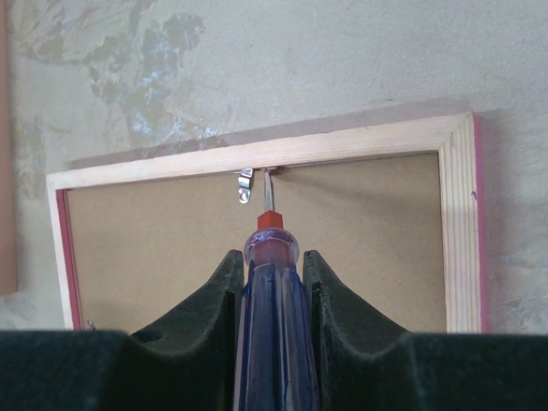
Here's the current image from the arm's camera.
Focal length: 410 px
(1) Now determine: the surface at (422, 118) or the blue-handled screwdriver at (272, 314), which is farther from the camera?
Solution: The surface at (422, 118).
(2) Who is nearer to the camera, the surface at (478, 246) or the surface at (120, 114)?
Solution: The surface at (478, 246).
(3) how far between the surface at (92, 280) and the blue-handled screwdriver at (272, 314)
Solution: 0.276m.
